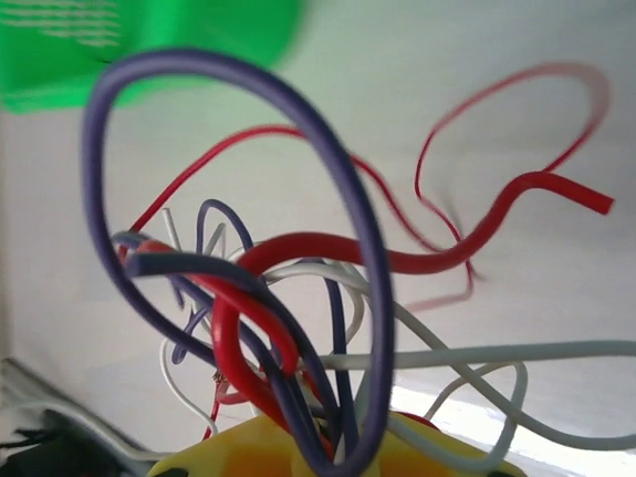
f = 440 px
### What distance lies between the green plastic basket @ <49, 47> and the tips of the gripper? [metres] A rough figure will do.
0.38 m

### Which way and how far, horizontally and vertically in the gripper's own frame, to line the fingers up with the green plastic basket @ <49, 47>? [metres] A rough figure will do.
0.22 m to the left; 0.07 m up

